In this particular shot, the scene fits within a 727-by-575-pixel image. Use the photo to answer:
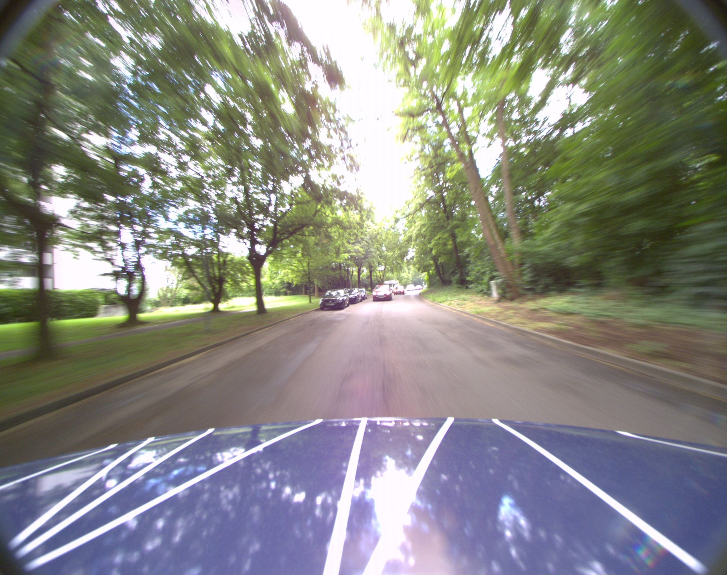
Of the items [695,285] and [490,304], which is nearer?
[695,285]

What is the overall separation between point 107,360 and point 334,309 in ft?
39.8

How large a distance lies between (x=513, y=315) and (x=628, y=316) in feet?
11.1

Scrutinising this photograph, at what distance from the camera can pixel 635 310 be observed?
6.32 metres

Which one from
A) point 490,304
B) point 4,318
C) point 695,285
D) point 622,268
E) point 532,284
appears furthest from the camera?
point 4,318

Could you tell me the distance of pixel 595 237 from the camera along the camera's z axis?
24.8 ft

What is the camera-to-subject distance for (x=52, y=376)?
17.2 feet

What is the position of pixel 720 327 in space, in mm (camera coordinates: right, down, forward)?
(6314, 662, 4536)

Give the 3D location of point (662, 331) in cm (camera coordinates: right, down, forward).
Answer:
(588, 80, 504)

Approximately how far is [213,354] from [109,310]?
26429 mm

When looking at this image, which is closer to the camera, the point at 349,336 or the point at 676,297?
the point at 676,297

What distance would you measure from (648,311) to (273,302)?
109 ft

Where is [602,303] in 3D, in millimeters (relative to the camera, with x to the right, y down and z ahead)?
(6857, 393, 7372)

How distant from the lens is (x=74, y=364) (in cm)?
606

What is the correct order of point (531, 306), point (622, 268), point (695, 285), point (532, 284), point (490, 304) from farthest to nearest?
point (490, 304), point (532, 284), point (531, 306), point (622, 268), point (695, 285)

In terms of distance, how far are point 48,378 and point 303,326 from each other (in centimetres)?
710

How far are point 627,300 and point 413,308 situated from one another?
38.3 ft

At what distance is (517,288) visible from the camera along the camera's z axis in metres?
11.5

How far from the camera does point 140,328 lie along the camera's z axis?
14.5 meters

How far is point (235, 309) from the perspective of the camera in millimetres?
23965

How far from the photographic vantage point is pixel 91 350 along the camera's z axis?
8.41 m

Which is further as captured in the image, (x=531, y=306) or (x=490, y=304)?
(x=490, y=304)

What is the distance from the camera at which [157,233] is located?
19.2 m
